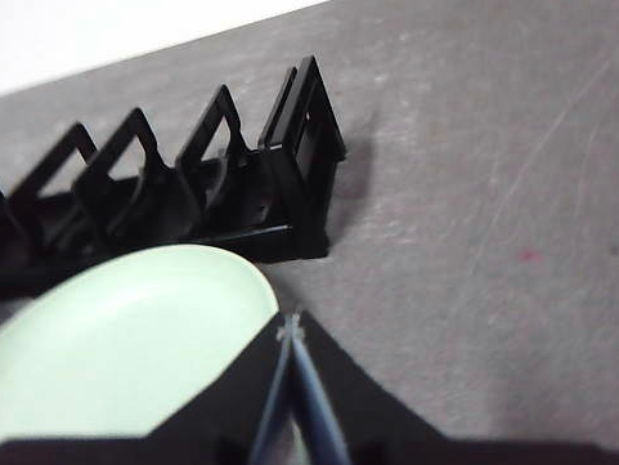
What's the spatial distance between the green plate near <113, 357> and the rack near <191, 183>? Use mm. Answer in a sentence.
The green plate near <113, 357> and the rack near <191, 183> sit about 109 mm from each other.
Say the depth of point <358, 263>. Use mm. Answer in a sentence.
The camera is separated from point <358, 263> by 331 mm.
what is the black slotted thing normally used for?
holding dishes upright to dry
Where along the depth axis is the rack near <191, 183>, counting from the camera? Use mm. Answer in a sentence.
Along the camera's viewing axis, the rack near <191, 183> is 337 mm out.
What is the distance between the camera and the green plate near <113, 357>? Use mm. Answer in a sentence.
Looking through the camera, the green plate near <113, 357> is about 331 mm away.
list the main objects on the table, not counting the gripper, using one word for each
plate, rack
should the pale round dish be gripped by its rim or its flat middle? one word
rim
